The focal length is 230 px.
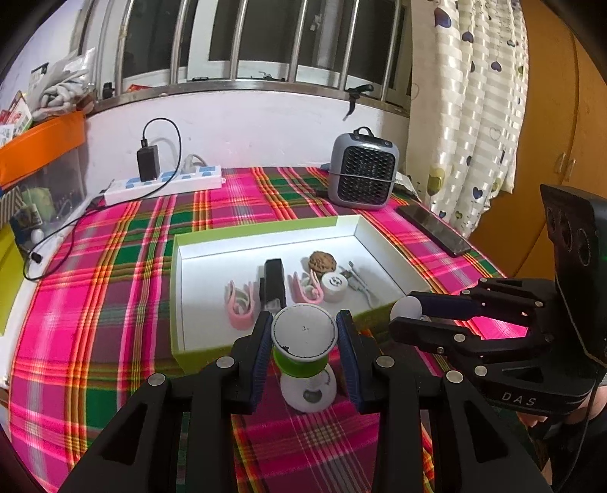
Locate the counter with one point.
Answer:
(95, 303)

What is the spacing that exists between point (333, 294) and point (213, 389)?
0.564ft

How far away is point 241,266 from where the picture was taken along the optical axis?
257 mm

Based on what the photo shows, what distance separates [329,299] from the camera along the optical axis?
229 mm

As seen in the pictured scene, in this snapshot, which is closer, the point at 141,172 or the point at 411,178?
the point at 141,172

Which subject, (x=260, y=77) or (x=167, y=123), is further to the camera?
(x=260, y=77)

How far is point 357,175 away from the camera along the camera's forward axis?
371 mm

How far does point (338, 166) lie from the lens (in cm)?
36.6

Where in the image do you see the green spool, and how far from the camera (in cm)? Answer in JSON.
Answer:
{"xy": [304, 343], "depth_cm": 10.8}

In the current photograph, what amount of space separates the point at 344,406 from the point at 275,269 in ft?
0.454

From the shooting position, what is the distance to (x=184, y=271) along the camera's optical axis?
237mm

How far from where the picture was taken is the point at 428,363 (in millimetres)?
185

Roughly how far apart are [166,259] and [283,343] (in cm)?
21.3

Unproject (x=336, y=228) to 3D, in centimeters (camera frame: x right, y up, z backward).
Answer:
(4.5, 3.9, -31.5)

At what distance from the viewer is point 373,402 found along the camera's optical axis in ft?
0.211

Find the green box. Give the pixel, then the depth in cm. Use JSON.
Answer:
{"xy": [265, 231], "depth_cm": 27.5}

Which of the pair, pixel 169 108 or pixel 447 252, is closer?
pixel 447 252

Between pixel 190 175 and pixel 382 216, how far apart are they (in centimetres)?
37.9

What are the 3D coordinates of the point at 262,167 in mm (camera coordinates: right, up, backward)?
(-104, 229, -553)

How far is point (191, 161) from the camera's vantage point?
41.4cm
